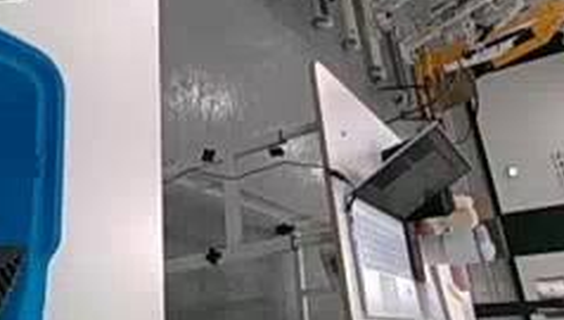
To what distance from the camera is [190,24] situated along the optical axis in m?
2.153

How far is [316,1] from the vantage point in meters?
3.581

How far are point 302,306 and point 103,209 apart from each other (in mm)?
1895

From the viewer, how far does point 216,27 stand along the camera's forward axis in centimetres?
234.7

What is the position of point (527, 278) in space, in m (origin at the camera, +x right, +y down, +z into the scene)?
(3.790, 1.838, 8.909)

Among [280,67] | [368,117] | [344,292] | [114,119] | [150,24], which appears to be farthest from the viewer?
[280,67]

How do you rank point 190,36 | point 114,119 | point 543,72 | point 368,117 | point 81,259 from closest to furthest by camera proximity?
point 81,259 < point 114,119 < point 368,117 < point 190,36 < point 543,72

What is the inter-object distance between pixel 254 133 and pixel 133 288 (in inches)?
79.86

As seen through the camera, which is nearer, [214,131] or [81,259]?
[81,259]

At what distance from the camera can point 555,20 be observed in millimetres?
5695

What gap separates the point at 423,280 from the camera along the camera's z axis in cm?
143.8

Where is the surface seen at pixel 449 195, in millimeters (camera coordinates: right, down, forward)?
(428, 89, 1439)

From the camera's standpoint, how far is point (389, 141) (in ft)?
5.259

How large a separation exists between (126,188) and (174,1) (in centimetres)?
180.1

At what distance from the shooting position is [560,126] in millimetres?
8383

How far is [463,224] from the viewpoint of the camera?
1464mm

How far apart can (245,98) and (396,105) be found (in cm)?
290.8

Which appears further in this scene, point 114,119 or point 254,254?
point 254,254

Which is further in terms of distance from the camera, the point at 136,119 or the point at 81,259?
the point at 136,119

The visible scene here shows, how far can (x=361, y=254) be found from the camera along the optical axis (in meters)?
1.092

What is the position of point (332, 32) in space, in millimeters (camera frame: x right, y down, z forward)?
(370, -970, 3918)

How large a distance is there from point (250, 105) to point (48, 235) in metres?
2.210

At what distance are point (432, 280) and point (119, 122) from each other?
128.1 centimetres
